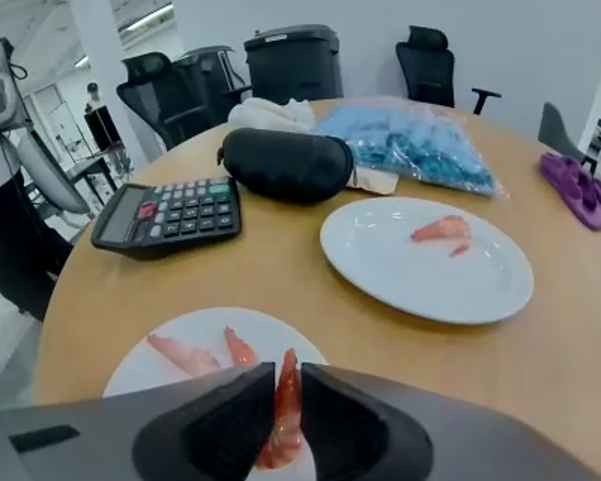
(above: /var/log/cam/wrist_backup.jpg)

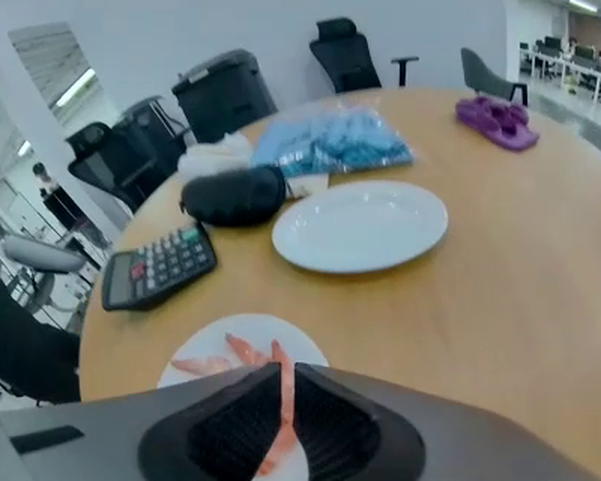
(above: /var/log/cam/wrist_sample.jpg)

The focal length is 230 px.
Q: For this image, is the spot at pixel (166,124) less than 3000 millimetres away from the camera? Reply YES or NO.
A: YES.
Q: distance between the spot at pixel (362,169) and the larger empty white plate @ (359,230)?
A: About 128 millimetres.
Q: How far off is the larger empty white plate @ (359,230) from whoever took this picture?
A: About 225 millimetres.
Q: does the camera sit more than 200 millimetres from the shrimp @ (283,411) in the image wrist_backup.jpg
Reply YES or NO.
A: NO.
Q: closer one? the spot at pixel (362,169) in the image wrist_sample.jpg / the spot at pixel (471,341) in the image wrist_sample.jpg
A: The spot at pixel (471,341) in the image wrist_sample.jpg.
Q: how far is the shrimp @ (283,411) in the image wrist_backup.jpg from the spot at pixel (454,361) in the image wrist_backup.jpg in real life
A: About 106 millimetres.
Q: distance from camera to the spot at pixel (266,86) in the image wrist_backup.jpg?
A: About 1267 millimetres.
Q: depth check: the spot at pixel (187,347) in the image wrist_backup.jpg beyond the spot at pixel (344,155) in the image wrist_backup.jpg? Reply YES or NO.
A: NO.
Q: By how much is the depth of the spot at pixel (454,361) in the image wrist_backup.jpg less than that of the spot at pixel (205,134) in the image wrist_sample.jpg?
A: 1275 millimetres.
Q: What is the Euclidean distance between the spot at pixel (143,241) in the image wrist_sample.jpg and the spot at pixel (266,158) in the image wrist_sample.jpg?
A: About 267 millimetres.
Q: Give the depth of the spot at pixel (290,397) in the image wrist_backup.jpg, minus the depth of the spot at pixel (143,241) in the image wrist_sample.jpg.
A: -262 millimetres.
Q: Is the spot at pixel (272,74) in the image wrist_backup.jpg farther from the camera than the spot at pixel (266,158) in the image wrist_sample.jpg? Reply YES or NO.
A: YES.
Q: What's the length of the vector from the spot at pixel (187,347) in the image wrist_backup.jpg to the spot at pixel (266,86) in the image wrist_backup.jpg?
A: About 1550 millimetres.
